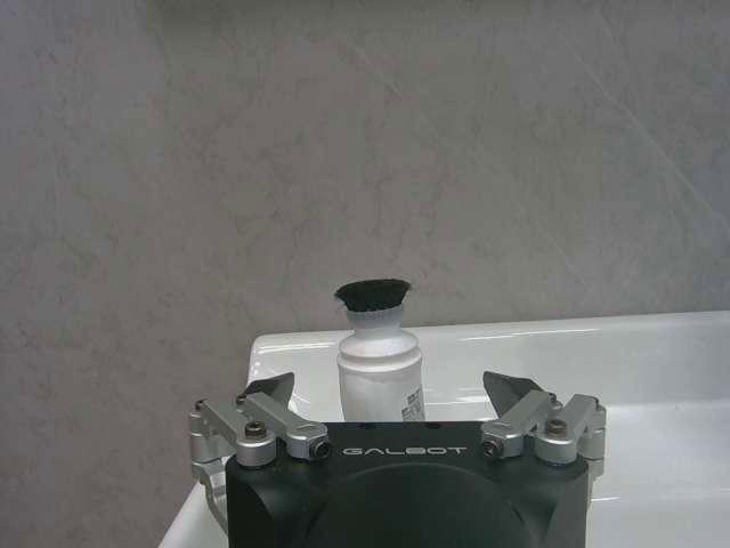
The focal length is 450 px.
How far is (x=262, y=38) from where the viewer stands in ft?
1.038

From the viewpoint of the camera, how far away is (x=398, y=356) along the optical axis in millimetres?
189

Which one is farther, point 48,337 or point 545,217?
point 48,337

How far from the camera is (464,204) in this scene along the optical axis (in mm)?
342

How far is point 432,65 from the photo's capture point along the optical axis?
318 millimetres

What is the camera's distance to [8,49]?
1.055 ft

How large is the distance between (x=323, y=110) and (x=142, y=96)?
135 mm

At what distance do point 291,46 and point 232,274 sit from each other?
0.176m

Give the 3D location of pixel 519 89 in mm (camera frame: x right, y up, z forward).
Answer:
(109, 137, 321)

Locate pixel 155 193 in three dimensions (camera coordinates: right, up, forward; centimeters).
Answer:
(-16.4, 6.7, 34.5)

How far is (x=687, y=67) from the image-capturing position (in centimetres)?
31.5

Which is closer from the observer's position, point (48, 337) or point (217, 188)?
point (217, 188)

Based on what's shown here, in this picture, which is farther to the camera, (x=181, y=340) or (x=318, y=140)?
(x=181, y=340)

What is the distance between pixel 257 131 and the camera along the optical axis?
332 millimetres

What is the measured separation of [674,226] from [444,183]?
182mm

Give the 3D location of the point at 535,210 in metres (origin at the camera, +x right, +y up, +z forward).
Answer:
(0.128, 0.053, 0.342)

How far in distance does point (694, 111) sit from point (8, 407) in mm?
606

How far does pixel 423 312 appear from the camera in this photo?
0.363 m

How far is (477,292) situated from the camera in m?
0.358

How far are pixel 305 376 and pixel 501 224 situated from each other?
0.620 feet

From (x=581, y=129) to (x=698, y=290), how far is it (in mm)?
163
